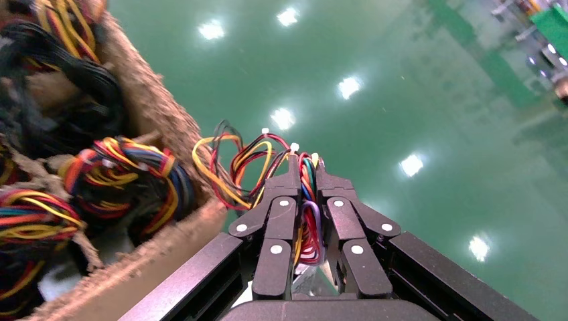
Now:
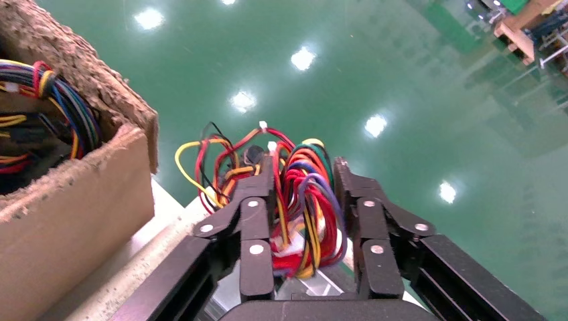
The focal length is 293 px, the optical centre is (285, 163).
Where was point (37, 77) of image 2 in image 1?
[163, 163]
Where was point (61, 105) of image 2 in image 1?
[174, 184]
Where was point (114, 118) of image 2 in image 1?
[203, 187]
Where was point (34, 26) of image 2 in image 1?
[158, 104]
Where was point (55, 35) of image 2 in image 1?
[172, 113]
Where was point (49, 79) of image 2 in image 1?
[172, 167]
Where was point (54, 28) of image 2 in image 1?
[172, 107]
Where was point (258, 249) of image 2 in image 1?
on the gripper
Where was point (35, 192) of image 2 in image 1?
[145, 256]
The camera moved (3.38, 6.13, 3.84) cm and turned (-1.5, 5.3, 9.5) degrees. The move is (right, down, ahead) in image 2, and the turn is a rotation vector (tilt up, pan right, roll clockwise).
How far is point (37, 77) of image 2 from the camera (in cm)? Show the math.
Match in image 1: (163, 163)
Lens distortion: small
With the camera's turn undone = (163, 163) rotated by (1.5, -5.3, -9.5) degrees = (131, 179)
Shift in y = 179 - 77 = 102 px
Pixels from centre = 179 - 163 = 16 px
Depth = (focal length × move down - pixels from centre × move ahead) / shift = (293 × 6.13 - 16 × 3.84) / 102 = (1796.09 - 61.44) / 102 = 1734.65 / 102 = 17.0 cm
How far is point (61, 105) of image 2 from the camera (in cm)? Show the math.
Match in image 1: (174, 184)
Lens distortion: small
With the camera's turn undone = (174, 184) rotated by (1.5, -5.3, -9.5) degrees = (147, 198)
Shift in y = 198 - 105 = 93 px
Pixels from centre = 198 - 163 = 35 px
Depth = (focal length × move down - pixels from centre × move ahead) / shift = (293 × 6.13 - 35 × 3.84) / 93 = (1796.09 - 134.4) / 93 = 1661.69 / 93 = 17.9 cm
